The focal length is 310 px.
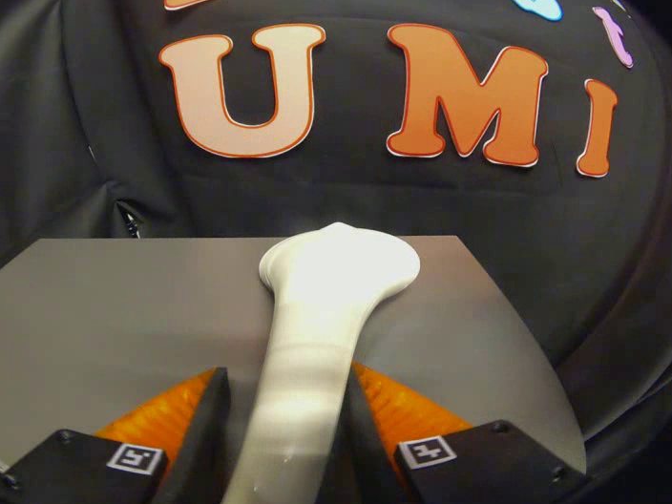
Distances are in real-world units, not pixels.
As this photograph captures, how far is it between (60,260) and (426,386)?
0.358 m

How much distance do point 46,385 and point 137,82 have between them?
68.7cm

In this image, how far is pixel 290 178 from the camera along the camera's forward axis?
60.3 centimetres

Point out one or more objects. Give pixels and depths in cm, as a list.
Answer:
- flat grey tabletop [94,312]: 17.9 cm

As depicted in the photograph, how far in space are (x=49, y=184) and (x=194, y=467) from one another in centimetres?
68.1

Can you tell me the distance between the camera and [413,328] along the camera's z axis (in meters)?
0.187

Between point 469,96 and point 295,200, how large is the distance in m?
0.429

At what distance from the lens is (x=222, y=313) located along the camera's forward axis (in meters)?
0.193

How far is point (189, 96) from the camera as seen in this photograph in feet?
1.638

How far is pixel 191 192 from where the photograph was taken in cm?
64.0

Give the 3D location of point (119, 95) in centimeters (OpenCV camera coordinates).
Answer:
(-45.2, -39.8, 47.8)

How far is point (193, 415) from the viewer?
92 millimetres

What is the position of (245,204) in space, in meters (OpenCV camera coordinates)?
(-0.192, -0.118, 0.647)

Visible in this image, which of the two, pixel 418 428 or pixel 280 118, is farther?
pixel 280 118

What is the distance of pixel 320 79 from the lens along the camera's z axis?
483 millimetres

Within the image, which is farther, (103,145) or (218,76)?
(103,145)

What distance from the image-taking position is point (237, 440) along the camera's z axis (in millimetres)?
116

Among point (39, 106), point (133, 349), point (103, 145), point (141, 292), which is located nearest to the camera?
point (133, 349)
